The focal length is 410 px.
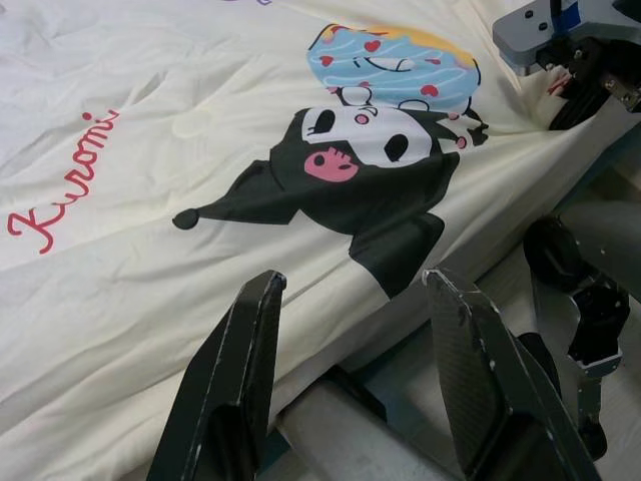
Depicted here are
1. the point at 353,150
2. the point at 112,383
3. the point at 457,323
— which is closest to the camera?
the point at 457,323

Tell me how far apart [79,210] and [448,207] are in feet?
0.933

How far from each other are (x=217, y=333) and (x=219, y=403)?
1.7 cm

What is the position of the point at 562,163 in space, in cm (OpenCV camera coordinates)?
(21.5, -7.4, 37.1)

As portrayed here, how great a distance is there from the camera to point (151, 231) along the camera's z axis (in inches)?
12.04

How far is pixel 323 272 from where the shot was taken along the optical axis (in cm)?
29.0

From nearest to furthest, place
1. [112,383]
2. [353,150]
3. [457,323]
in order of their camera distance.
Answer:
[457,323] < [112,383] < [353,150]

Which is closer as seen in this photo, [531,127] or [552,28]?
[552,28]

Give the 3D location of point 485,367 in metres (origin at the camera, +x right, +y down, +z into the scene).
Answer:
(0.029, 0.022, 0.075)

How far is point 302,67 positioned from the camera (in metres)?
0.392

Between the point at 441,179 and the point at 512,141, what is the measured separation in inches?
3.67

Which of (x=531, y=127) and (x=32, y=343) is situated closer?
(x=32, y=343)

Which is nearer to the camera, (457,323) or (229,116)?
(457,323)

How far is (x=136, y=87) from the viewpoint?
379 mm

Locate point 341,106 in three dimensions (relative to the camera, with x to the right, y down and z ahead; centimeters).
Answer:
(1.4, -12.3, 36.3)

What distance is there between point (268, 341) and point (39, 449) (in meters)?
0.249

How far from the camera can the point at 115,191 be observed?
1.067 feet

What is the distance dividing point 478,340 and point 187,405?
5.4 cm

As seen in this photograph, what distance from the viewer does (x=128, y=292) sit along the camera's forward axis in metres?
0.285

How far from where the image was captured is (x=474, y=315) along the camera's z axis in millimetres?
83

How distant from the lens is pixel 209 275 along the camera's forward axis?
290 mm

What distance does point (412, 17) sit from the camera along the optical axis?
0.426m

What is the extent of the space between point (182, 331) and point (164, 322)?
0.046 feet
